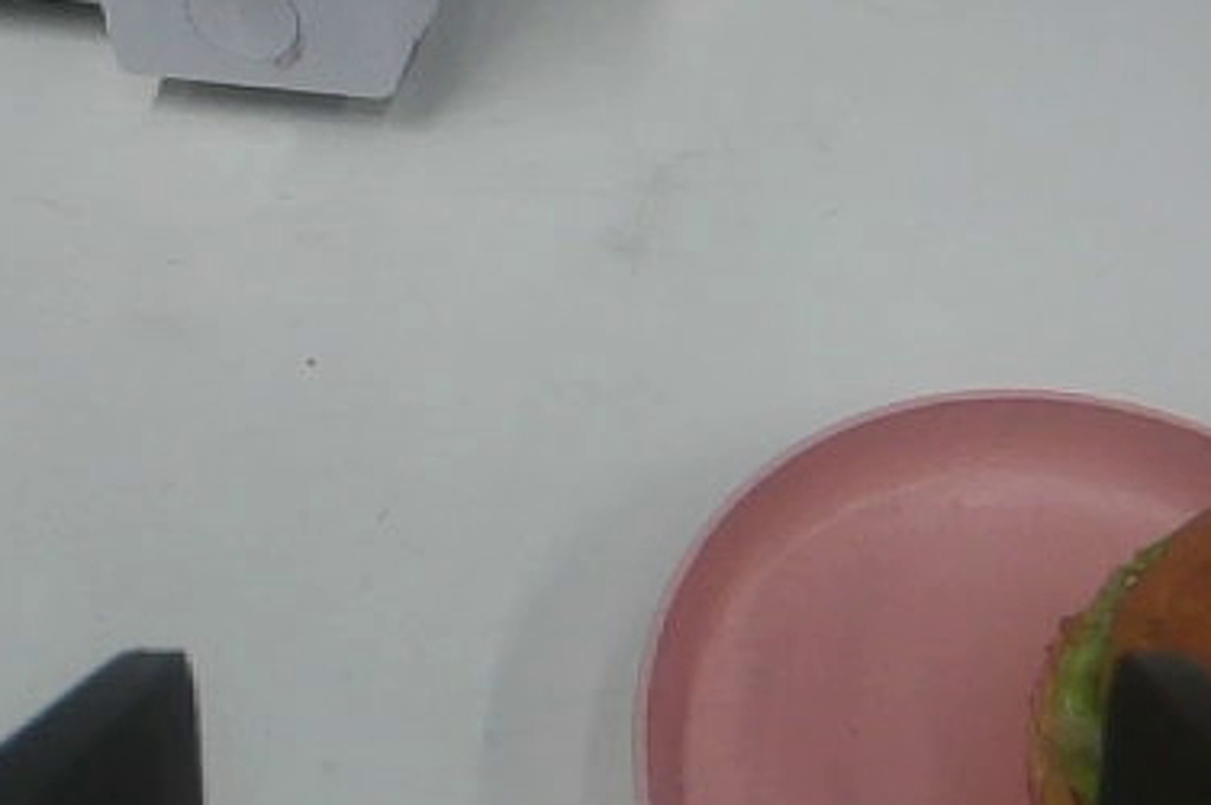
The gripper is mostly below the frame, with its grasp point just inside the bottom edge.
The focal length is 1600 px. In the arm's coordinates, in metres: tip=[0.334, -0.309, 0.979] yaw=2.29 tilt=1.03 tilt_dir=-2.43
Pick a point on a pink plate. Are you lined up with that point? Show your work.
Pink plate: at (851, 729)
Going straight down, the gripper lands: below the image
Error right in the image ~ 0.058 m
Error up in the image ~ 0.115 m
Image right, in the arm's axes = (cos(yaw), sin(yaw)) = (cos(2.29), sin(2.29)) = (-0.659, 0.752)
Image up, in the arm's axes = (-sin(yaw), cos(yaw)) = (-0.752, -0.659)
Move = error right * image right + error up * image up = 0.058 * (-0.659, 0.752) + 0.115 * (-0.752, -0.659) = (-0.125, -0.032) m
Goal = tip + move = (0.334, -0.309) + (-0.125, -0.032) = (0.209, -0.341) m
Length of the move = sqrt((-0.125)**2 + (-0.032)**2) = 0.129 m
Lined up (within 0.02 m)? 0.129 >= 0.02, so no
